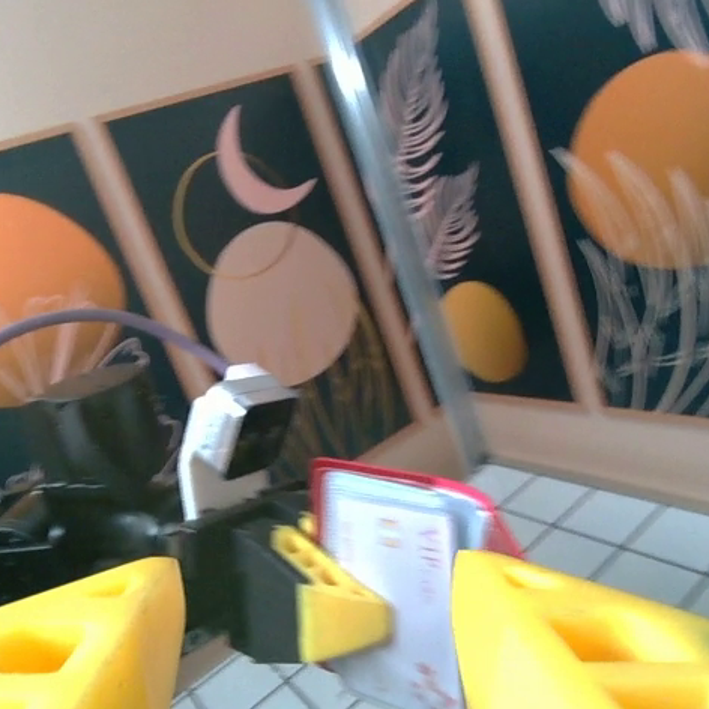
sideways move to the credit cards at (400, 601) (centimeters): right 3.7
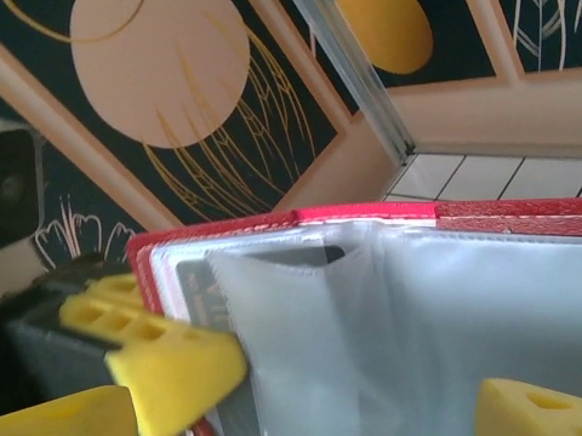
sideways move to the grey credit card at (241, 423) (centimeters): left 1.9
